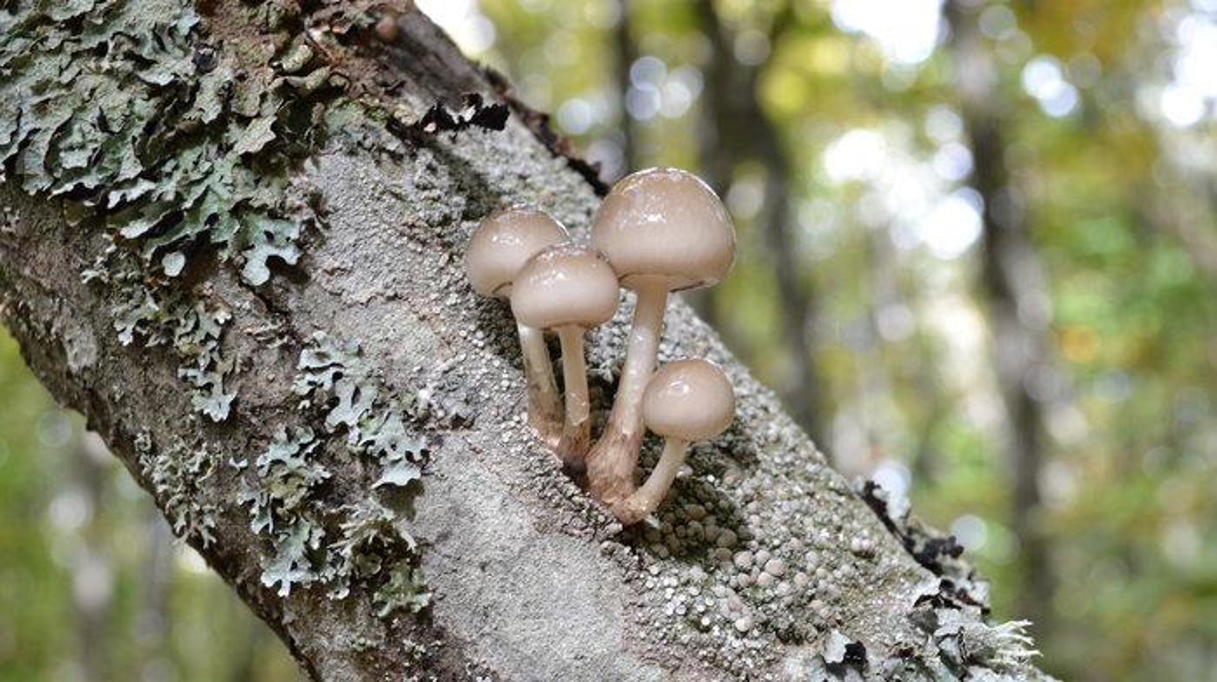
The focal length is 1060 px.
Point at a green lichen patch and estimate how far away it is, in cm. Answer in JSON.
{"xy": [305, 475], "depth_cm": 19.0}
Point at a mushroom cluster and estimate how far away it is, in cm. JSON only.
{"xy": [585, 298], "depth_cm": 19.2}
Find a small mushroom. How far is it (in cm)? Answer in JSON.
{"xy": [651, 263], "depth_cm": 19.9}
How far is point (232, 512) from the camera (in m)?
0.20
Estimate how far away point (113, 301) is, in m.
0.20
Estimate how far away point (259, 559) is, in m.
0.20
